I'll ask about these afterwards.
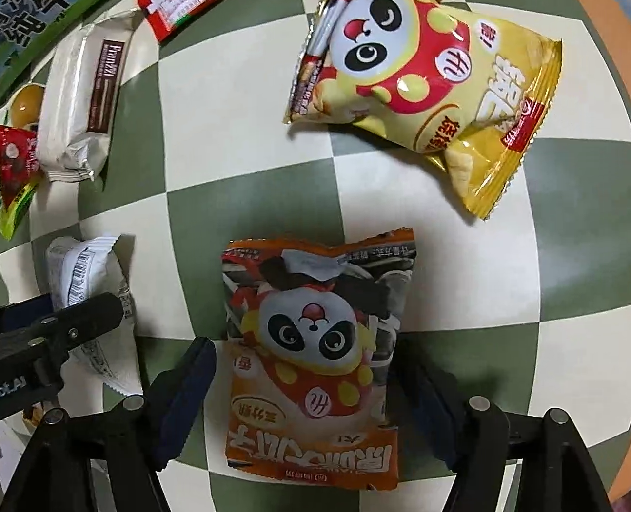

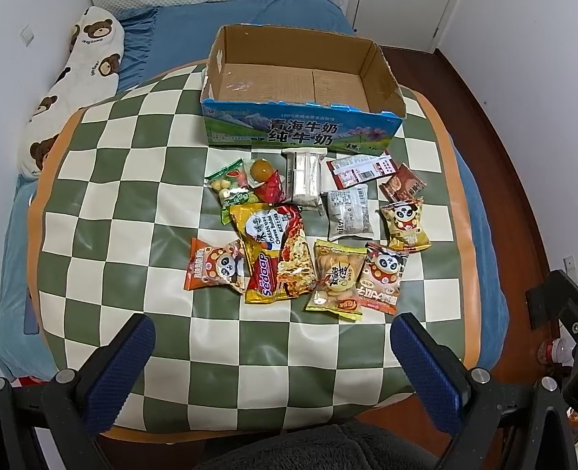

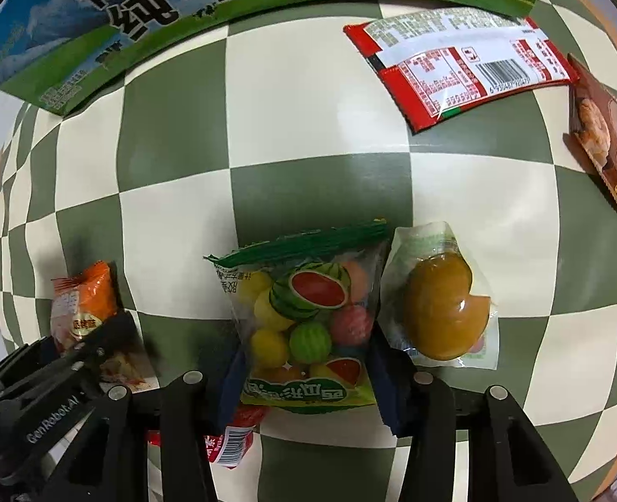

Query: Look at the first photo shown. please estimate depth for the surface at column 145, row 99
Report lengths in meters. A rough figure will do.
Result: 0.13 meters
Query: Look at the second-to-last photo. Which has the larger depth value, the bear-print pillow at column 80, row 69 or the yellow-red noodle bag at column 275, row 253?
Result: The bear-print pillow
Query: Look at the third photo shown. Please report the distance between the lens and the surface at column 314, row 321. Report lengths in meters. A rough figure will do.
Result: 0.09 meters
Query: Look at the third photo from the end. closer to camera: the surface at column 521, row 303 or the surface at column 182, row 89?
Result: The surface at column 521, row 303
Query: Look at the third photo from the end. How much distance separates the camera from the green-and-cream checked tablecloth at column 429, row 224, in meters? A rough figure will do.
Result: 0.10 meters
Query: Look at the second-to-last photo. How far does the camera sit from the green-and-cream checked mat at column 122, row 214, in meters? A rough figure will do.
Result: 0.40 meters
